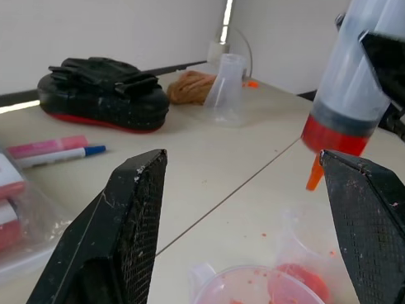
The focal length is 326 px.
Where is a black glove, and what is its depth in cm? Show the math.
Pixel: (105, 88)
Opposite edges: (39, 81), (169, 102)
Span in pixels = sqrt((169 - 39)^2 + (102 - 81)^2) = 132 px
Real span ≈ 22.2 cm
Distance = focal length * real span / span in pixels = 326 * 22.2 / 132 = 54.8 cm
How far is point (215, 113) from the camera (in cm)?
63.2
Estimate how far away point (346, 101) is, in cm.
18.0
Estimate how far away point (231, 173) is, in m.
0.50
